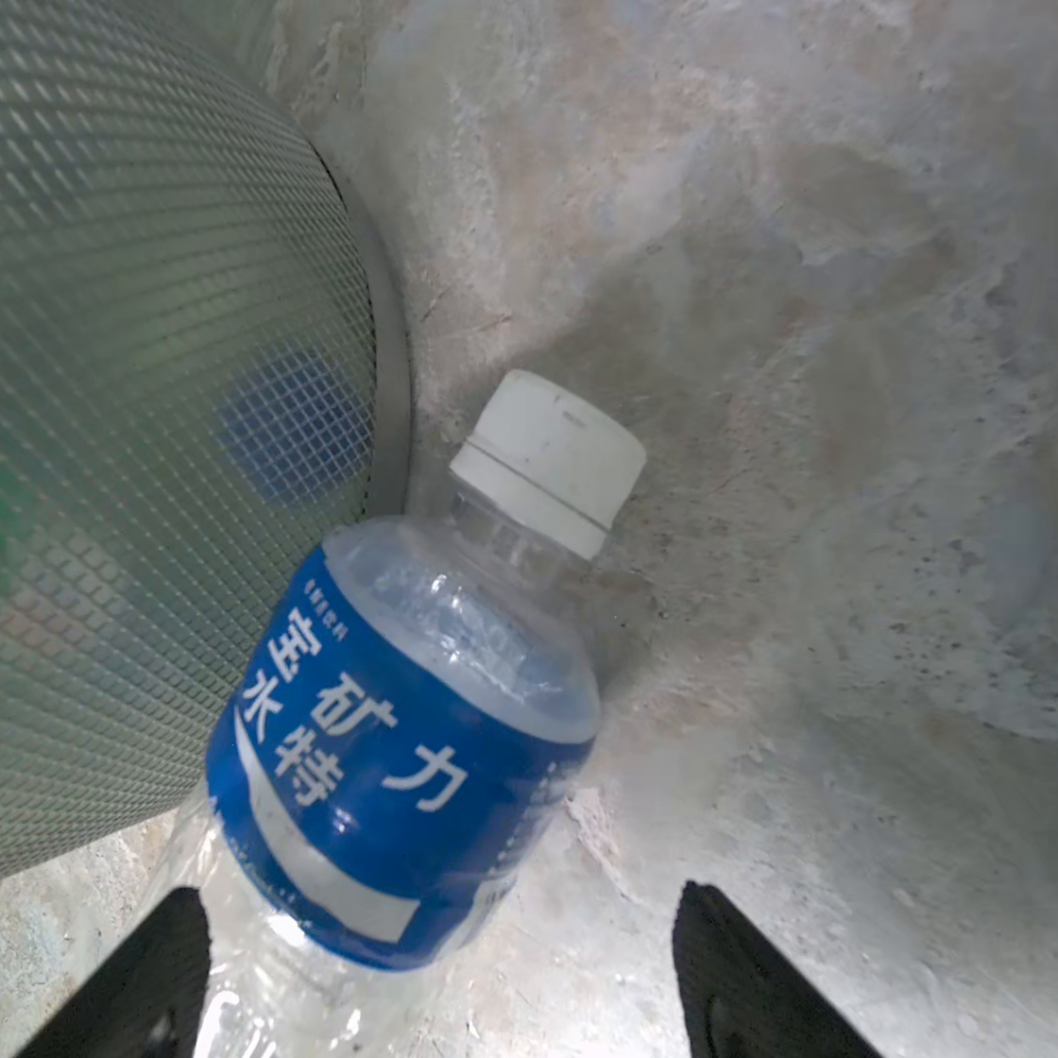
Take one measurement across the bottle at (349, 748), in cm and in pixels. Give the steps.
Actual size ~ 5.4 cm
Edge pixels: (238, 690), (530, 843)
Size in pixels = sqrt((530 - 238)**2 + (843 - 690)**2) = 330 px
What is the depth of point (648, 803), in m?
0.133
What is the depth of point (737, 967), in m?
0.076
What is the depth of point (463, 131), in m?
0.164
